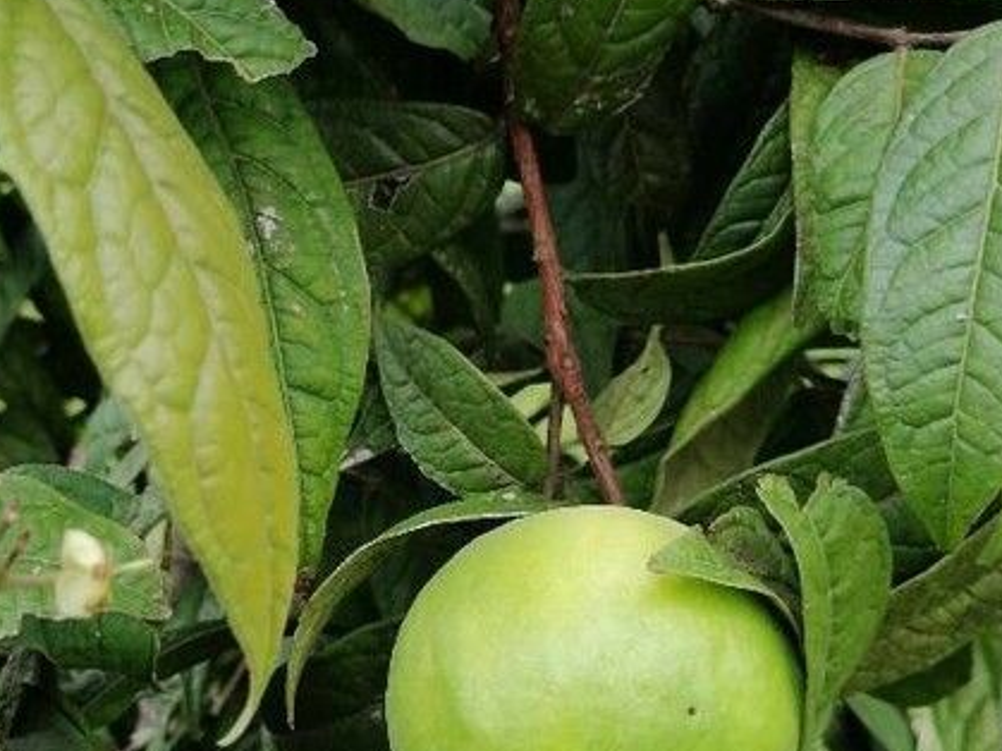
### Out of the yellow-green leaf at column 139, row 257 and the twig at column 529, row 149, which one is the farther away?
twig

